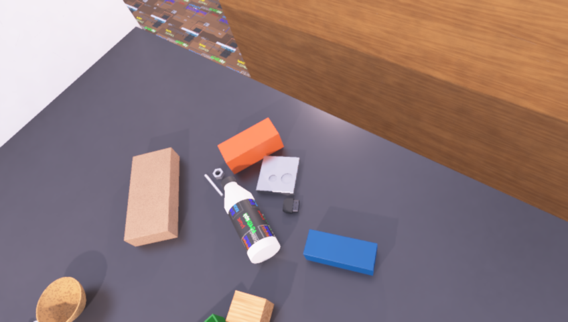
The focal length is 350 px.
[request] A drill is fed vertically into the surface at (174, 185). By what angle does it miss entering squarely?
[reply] 90 degrees
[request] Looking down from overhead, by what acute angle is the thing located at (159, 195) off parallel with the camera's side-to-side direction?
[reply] 82 degrees
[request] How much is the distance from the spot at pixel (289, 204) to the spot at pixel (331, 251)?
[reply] 5 inches
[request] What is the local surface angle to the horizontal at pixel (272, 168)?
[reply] 0 degrees
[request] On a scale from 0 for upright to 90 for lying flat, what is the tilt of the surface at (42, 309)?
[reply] 19 degrees
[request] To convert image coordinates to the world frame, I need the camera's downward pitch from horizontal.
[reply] 58 degrees
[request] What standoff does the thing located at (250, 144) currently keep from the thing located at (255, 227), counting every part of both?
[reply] 1 inch
